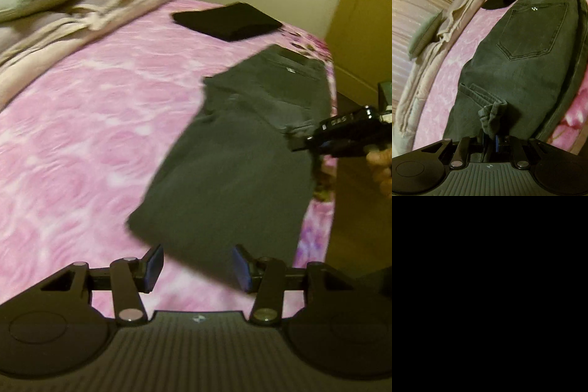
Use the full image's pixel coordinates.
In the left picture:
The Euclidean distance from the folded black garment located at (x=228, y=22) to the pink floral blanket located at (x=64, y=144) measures 25.4 inches.
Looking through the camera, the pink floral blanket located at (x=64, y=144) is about 13.8 inches away.
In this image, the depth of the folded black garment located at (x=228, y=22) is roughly 23.7 inches.
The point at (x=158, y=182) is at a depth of 12.7 inches.
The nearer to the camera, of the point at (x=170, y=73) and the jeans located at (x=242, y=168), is the jeans located at (x=242, y=168).
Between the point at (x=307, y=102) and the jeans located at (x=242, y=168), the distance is 9.3 inches.
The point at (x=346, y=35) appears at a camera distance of 44.7 inches.
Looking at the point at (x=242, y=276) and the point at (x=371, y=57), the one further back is the point at (x=371, y=57).
